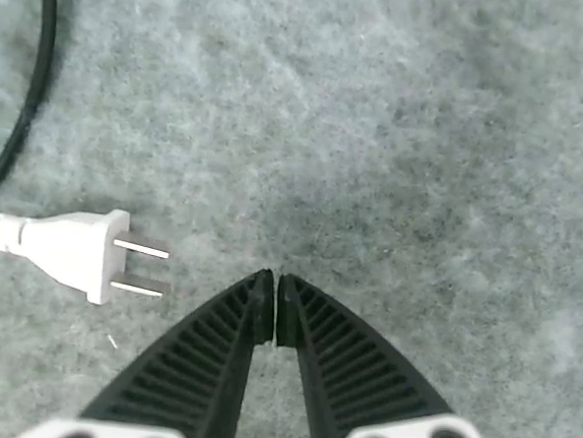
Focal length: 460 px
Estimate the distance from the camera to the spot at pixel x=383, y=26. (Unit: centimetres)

Roughly 13.1 cm.

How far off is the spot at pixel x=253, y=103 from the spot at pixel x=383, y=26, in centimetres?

Roughly 4.4 cm.

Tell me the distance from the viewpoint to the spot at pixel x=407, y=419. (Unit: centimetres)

Roughly 8.0 cm.

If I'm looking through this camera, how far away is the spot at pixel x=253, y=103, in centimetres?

Roughly 13.1 cm.

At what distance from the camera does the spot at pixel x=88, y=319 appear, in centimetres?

Roughly 13.5 cm.

